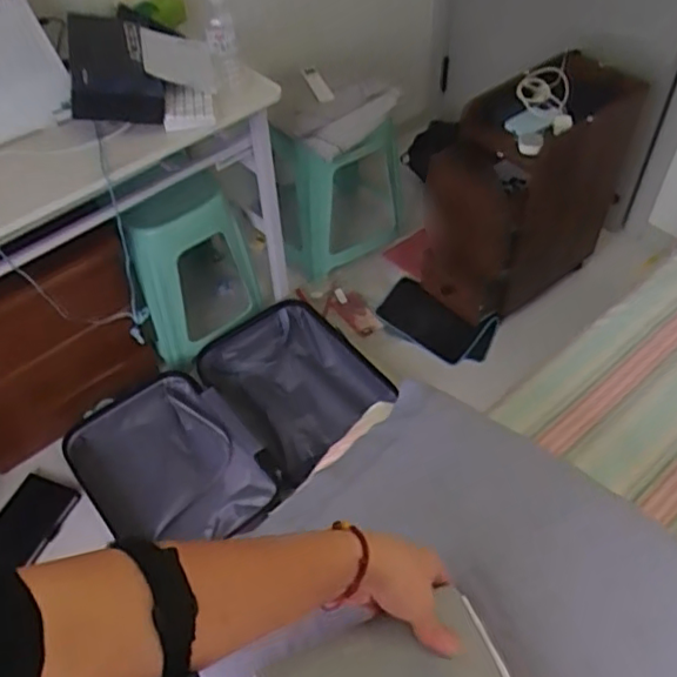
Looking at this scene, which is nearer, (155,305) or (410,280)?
(155,305)

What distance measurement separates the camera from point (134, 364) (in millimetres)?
1693

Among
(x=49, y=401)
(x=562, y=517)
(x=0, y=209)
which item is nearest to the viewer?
(x=562, y=517)

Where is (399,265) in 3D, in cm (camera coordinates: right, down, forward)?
(18.0, -21.9, 205.7)

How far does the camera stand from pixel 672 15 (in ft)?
5.626

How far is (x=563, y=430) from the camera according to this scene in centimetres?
112.3

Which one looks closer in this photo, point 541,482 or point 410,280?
point 541,482

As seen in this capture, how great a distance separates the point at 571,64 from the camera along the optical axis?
5.711ft

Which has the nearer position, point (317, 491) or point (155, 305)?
point (317, 491)

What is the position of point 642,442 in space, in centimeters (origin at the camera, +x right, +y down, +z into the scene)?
(48.7, 16.7, 110.6)

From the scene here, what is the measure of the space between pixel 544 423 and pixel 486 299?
0.736m

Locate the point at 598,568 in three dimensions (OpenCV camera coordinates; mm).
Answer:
(265, 234, 704)

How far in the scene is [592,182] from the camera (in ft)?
5.833

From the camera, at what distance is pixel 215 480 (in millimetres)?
1658

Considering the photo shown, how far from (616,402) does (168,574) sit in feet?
3.067

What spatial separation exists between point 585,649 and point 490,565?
115mm

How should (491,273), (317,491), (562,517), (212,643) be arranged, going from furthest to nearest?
(491,273) → (317,491) → (562,517) → (212,643)

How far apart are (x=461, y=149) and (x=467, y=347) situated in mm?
523

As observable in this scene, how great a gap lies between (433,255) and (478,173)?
24.7cm

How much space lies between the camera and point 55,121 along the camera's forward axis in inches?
53.32

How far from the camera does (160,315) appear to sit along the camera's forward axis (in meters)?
1.731

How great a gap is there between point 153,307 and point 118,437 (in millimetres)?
347

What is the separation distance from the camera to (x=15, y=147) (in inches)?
49.96
